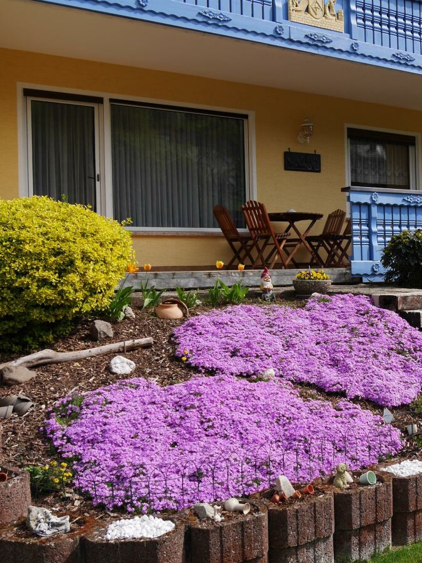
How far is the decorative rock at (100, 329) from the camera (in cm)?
573.0
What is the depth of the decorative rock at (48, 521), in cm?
302.0
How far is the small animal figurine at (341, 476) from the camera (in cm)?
363.5
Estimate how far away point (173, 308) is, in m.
6.457
